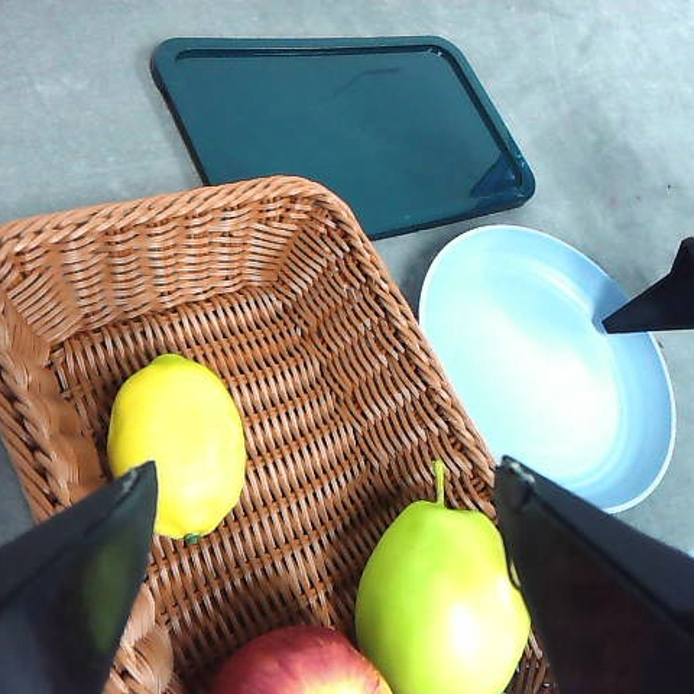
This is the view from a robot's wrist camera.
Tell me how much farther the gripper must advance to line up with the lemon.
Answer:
11.7 centimeters
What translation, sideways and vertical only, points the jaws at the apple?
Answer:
1.2 centimeters left, 12.5 centimeters down
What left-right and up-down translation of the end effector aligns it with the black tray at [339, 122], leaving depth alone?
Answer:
0.7 centimeters right, 5.9 centimeters up
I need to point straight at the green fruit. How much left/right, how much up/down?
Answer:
4.6 centimeters right, 11.6 centimeters down
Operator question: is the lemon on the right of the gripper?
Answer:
nope
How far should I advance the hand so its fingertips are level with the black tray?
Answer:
37.9 centimeters
